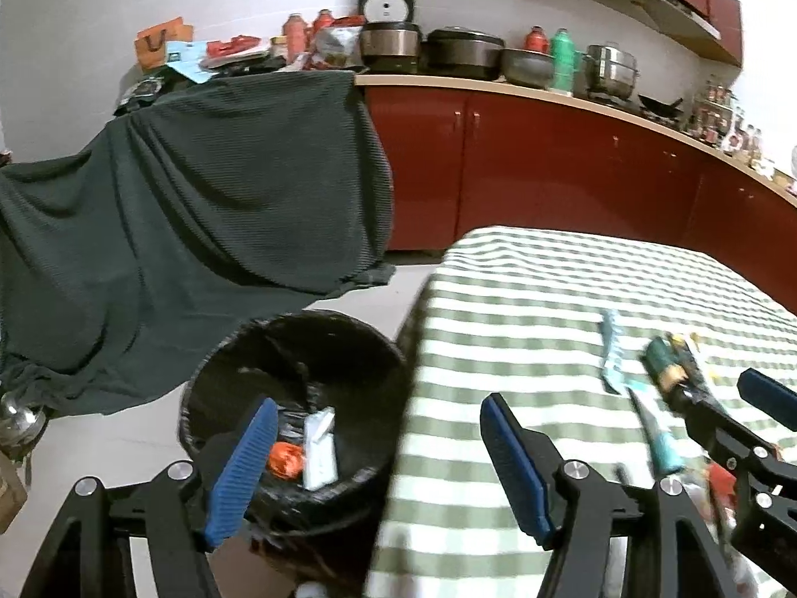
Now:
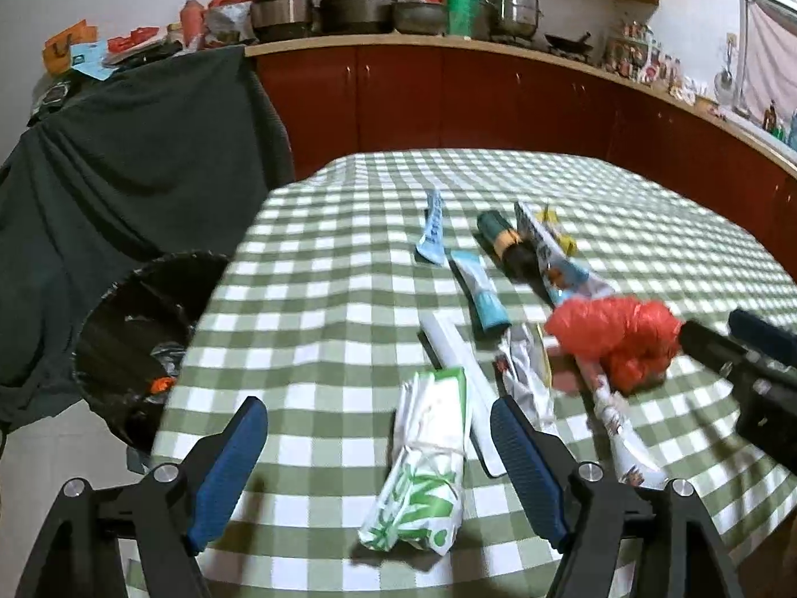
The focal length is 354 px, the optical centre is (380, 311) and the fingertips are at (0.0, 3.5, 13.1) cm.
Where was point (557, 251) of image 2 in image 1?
[713, 394]
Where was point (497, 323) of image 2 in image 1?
[677, 467]
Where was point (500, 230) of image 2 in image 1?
[668, 363]
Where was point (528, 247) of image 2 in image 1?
[691, 383]
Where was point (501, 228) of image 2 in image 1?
[669, 362]
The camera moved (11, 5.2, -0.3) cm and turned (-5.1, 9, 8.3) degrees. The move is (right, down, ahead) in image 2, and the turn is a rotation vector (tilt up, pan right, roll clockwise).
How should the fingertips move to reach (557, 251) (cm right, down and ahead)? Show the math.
Same point in image 1: (713, 394)
Lens distortion: too large to triangulate
Estimated depth ≈ 21.5 cm
Right of the camera ≈ 11.9 cm
Down from the camera ≈ -4.1 cm
From the fingertips = (right, down, depth) - fingertips = (11.9, -4.1, 21.5) - (0.0, 3.5, 13.1) = (11.9, -7.6, 8.4) cm
Would the fingertips close on that exact spot? no
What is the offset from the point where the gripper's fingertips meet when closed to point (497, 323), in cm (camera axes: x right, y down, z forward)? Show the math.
Same point in image 1: (677, 467)
Lens distortion: too large to triangulate
Estimated depth ≈ 18.8 cm
Right of the camera ≈ 6.5 cm
Down from the camera ≈ 0.7 cm
From the fingertips = (right, down, depth) - fingertips = (6.5, 0.7, 18.8) - (0.0, 3.5, 13.1) = (6.5, -2.8, 5.7) cm
Would the fingertips close on that exact spot? no
